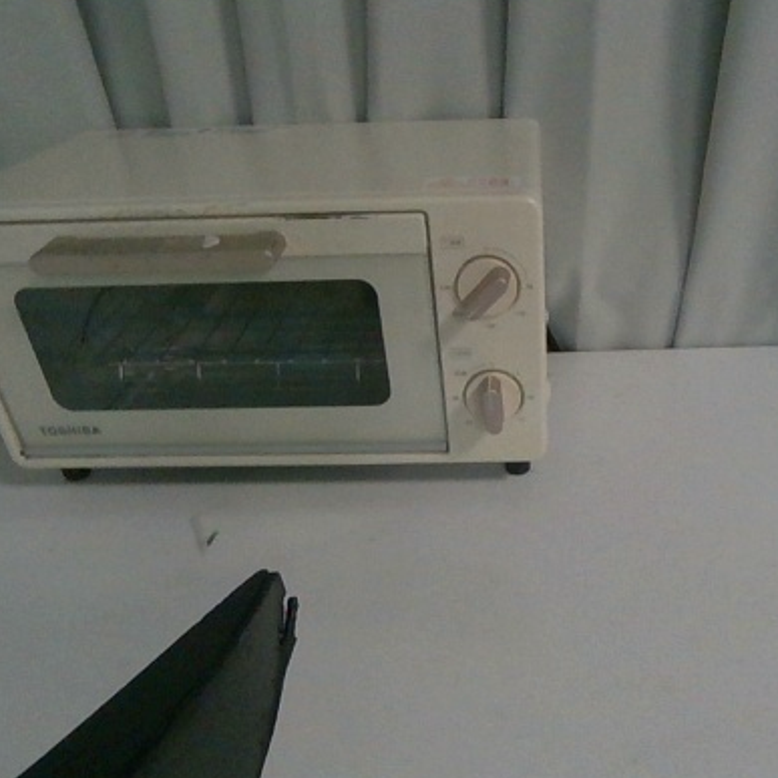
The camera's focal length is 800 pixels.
Input: which way to nudge the arm for the scratched beige handle seen at (214, 256), left or right
Output: left
Input: How far should the end effector advance along its axis to be level with the scratched beige handle seen at (214, 256)? [inches] No need to be exact.
Output: 12
